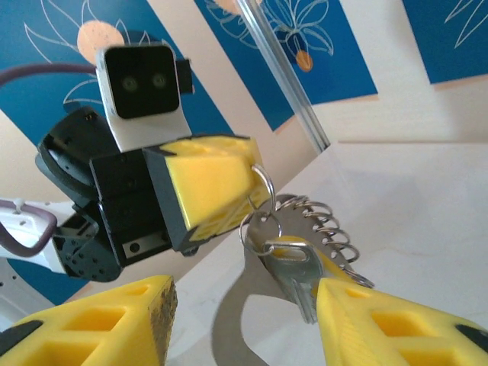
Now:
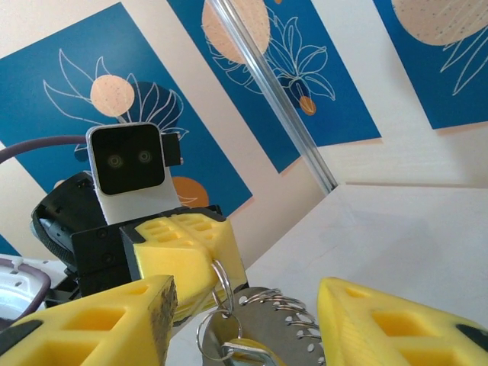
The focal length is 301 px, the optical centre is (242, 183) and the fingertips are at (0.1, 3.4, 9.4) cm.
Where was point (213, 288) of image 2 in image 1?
[248, 196]
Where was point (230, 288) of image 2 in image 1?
[271, 190]
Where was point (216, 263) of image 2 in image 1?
[256, 166]
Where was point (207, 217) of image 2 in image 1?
[230, 137]
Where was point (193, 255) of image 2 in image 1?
[229, 163]
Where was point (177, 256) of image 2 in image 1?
[213, 165]
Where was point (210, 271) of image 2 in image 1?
[249, 175]
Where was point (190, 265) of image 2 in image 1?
[227, 173]
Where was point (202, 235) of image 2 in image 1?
[232, 148]
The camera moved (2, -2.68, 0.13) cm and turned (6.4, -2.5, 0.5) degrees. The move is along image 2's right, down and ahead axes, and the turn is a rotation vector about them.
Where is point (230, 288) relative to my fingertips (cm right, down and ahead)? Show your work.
In image 1: (271, 190)
Lens distortion: small
With the camera's turn undone = (271, 190) rotated by (-6.4, 2.5, -0.5) degrees = (285, 224)
Disparity in y = 224 - 288 = -64 px
Pixels from centre = 224 - 183 = 41 px
Depth = (focal length · move down - pixels from centre · move ahead) / disparity = (301 · (-2.68) - 41 · 0.13) / (-64) = (-806.68 - 5.33) / (-64) = -812.01 / (-64) = 12.7 cm
Right of the camera = (x - centre x) · depth / focal length = (230 - 242) · 12.7 / 301 = -0.5 cm
Down from the camera = (y - centre y) · depth / focal length = (288 - 183) · 12.7 / 301 = 4.4 cm
From the fingertips = (right, down, depth) - fingertips = (-0.5, 4.4, 12.7) - (0.1, 3.4, 9.4) = (-0.6, 1.0, 3.3) cm
Between the fingers? no
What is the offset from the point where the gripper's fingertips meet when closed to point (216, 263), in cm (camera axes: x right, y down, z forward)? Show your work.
In image 1: (256, 166)
Lens distortion: small
With the camera's turn undone = (256, 166) rotated by (-6.4, 2.5, -0.5) degrees = (269, 199)
Disparity in y = 199 - 263 = -64 px
Pixels from centre = 199 - 183 = 16 px
Depth = (focal length · move down - pixels from centre · move ahead) / disparity = (301 · (-2.68) - 16 · 0.13) / (-64) = (-806.68 - 2.08) / (-64) = -808.76 / (-64) = 12.6 cm
Right of the camera = (x - centre x) · depth / focal length = (216 - 242) · 12.6 / 301 = -1.1 cm
Down from the camera = (y - centre y) · depth / focal length = (263 - 183) · 12.6 / 301 = 3.3 cm
From the fingertips = (right, down, depth) - fingertips = (-1.1, 3.3, 12.6) - (0.1, 3.4, 9.4) = (-1.2, -0.1, 3.2) cm
Between the fingers? no
